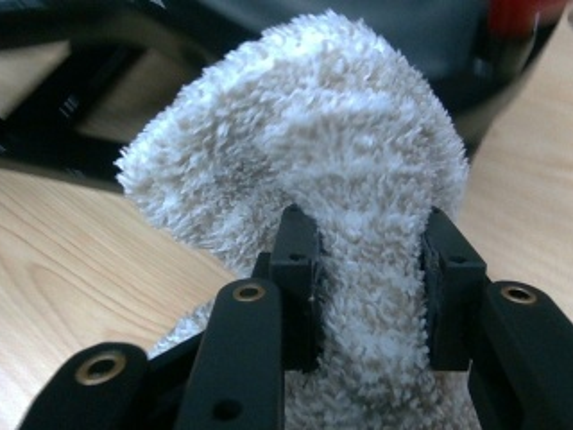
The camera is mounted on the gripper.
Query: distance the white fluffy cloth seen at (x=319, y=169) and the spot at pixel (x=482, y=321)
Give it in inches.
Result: 1.9 in
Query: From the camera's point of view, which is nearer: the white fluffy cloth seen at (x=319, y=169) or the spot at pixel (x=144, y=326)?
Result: the white fluffy cloth seen at (x=319, y=169)
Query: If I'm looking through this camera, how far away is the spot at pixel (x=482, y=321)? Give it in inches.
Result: 2.6 in
